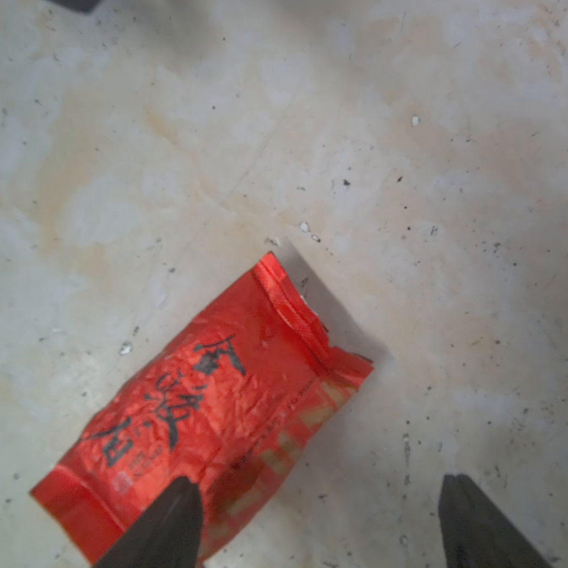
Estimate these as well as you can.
### Distance, please: fingertips to the angled red packet located at (x=216, y=415).
3.6cm

